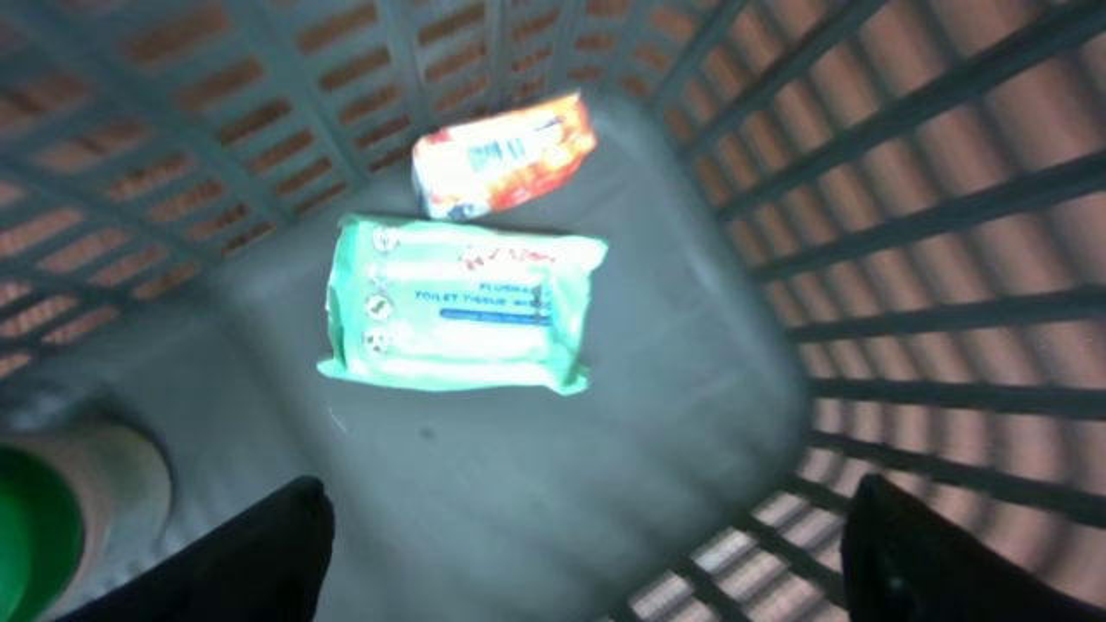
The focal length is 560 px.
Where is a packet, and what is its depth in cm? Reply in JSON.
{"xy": [458, 299], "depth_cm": 25.2}
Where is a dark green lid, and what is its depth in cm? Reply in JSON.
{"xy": [40, 510], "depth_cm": 17.8}
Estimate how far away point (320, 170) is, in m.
0.23
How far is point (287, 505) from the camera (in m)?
0.08
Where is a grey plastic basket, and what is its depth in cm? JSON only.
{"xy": [885, 126], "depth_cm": 17.4}
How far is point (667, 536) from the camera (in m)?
0.28
